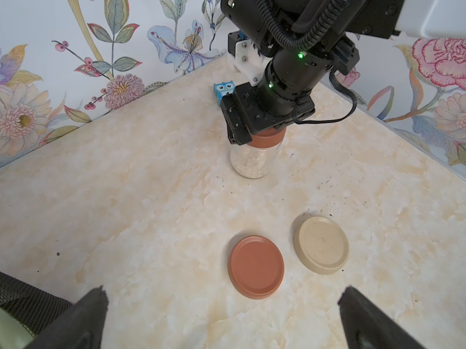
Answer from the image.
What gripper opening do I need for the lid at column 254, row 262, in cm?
Approximately 8.0 cm.

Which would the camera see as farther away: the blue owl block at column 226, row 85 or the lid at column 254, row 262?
It's the blue owl block.

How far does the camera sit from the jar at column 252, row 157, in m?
I'd say 0.391 m.

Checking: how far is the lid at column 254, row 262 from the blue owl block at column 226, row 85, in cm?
Around 37.2 cm.

